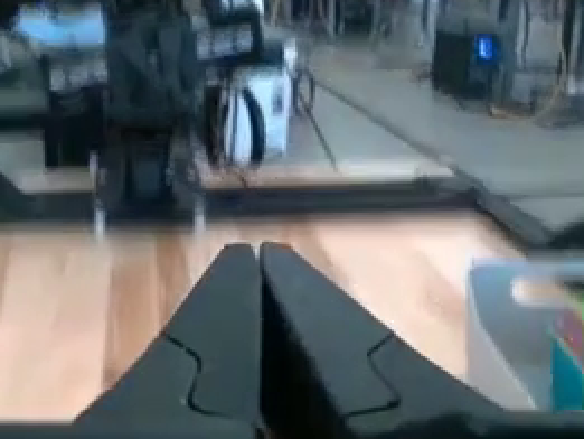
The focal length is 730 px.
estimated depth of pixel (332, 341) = 0.077 meters.
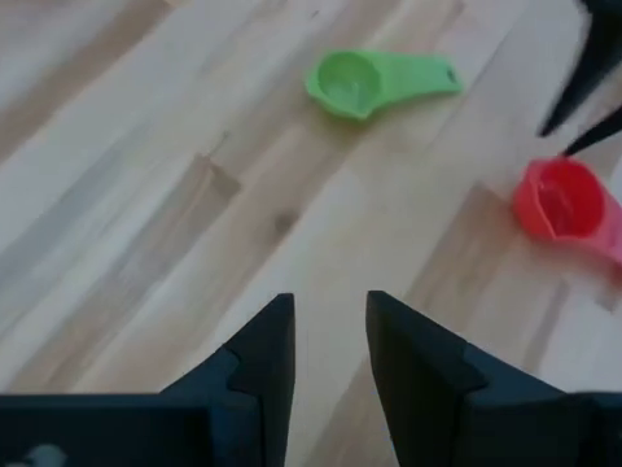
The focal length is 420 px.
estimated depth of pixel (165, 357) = 0.246 meters.
